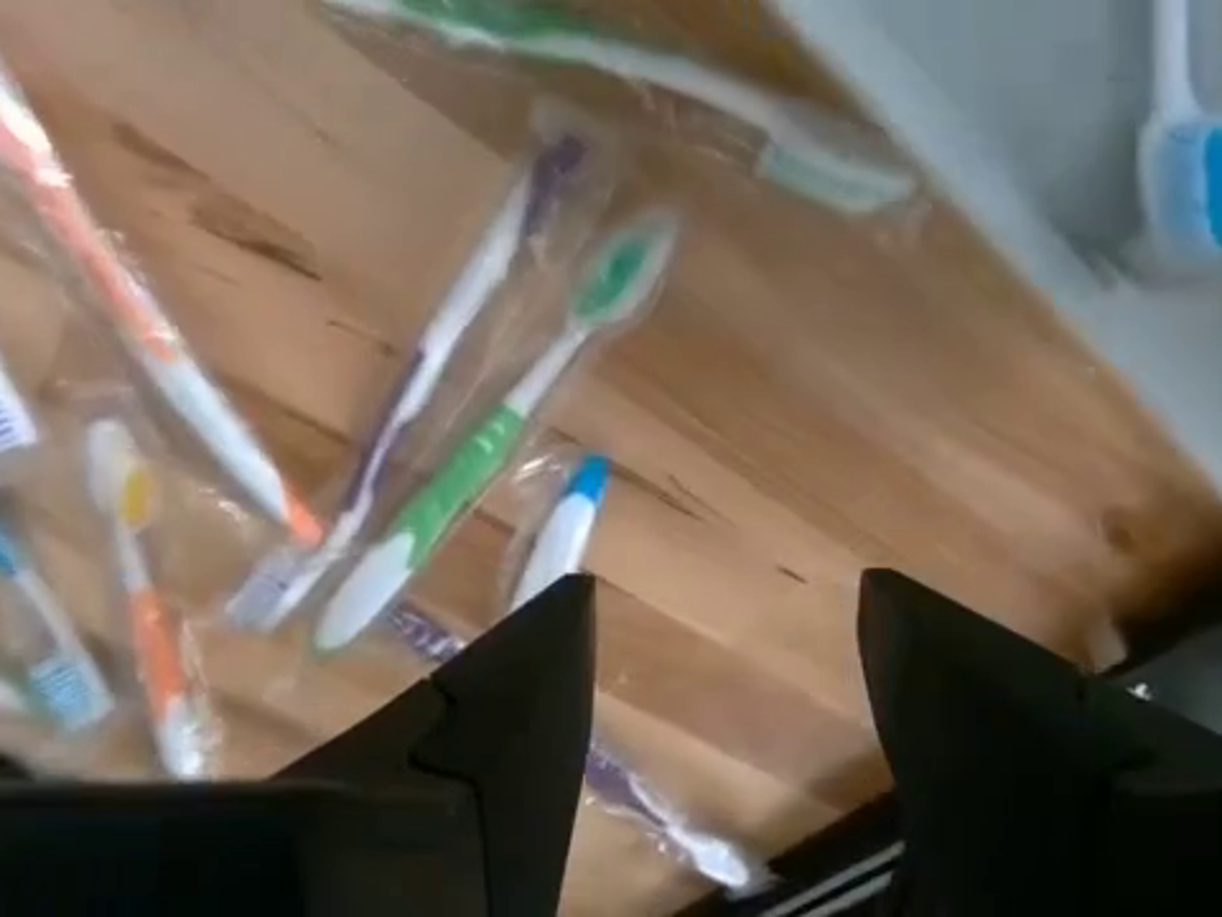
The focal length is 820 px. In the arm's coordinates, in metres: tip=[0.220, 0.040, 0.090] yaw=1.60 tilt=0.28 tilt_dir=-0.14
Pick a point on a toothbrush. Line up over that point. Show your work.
Toothbrush: at (632, 263)
Where the gripper would land: (730, 276)
Gap right in the image ≈ -0.022 m
Gap up in the image ≈ 0.003 m
Image right, in the arm's axes = (cos(yaw), sin(yaw)) = (cos(1.60), sin(1.60)) = (-0.029, 1.000)
Image up, in the arm's axes = (-sin(yaw), cos(yaw)) = (-1.000, -0.029)
Move = gap right × image right + gap up × image up = -0.022 × (-0.029, 1.000) + 0.003 × (-1.000, -0.029) = (-0.002, -0.022) m
New position = tip + move = (0.220, 0.040) + (-0.002, -0.022) = (0.218, 0.018) m
Length of the move = √((-0.002)² + (-0.022)²) = 0.022 m
Lined up before moving (within 0.02 m)? 0.022 ≥ 0.02, so no
